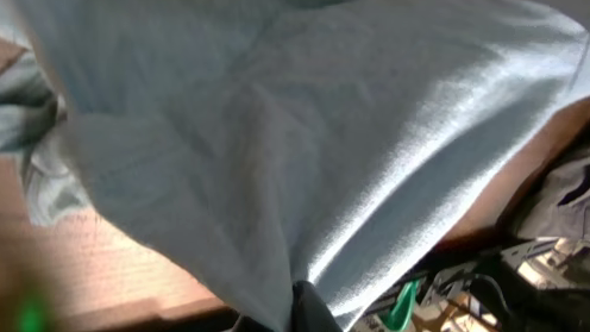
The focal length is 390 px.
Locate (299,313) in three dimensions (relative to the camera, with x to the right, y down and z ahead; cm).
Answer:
(0.1, 2.9, 7.6)

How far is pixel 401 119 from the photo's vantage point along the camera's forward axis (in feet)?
0.588

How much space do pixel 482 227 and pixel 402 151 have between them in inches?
15.35

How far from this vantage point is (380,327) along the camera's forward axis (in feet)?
1.473

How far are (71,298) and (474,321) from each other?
1.509 feet

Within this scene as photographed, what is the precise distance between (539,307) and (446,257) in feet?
0.352

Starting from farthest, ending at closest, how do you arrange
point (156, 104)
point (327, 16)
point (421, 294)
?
point (421, 294), point (327, 16), point (156, 104)

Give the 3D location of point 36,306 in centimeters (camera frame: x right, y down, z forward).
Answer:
(-17.3, 9.4, 25.2)

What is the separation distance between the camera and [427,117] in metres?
0.182

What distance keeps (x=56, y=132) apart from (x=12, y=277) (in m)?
0.119

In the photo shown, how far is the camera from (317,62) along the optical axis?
0.192m

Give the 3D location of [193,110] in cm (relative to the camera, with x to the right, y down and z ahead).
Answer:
(-4.8, -2.6, 18.2)

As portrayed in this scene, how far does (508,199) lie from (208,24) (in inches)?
17.84

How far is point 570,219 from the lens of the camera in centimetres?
54.1

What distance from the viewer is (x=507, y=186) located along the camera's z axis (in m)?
0.471

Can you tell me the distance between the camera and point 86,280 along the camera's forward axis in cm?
25.9

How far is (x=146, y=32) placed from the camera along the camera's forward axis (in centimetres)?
16.8

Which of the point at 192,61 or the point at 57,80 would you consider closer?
the point at 57,80

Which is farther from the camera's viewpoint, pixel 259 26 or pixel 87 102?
pixel 259 26

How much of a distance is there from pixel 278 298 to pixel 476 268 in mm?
486

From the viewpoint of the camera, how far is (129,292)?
0.284 meters

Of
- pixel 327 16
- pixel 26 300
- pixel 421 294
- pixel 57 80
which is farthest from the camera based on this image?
pixel 421 294

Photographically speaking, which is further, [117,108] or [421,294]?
[421,294]
